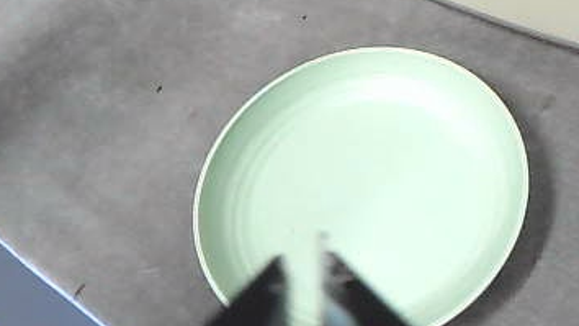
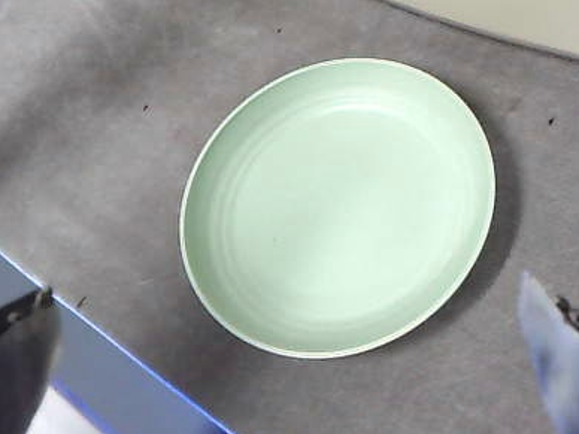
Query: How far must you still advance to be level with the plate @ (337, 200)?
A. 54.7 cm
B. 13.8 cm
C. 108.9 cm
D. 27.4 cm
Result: D. 27.4 cm
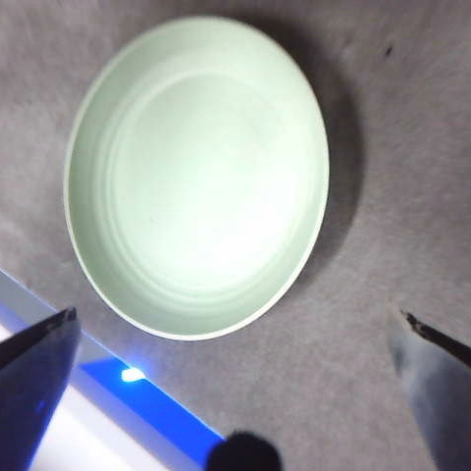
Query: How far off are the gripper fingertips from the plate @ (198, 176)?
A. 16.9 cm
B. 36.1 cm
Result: A. 16.9 cm
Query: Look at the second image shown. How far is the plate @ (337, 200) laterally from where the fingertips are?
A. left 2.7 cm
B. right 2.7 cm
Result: B. right 2.7 cm
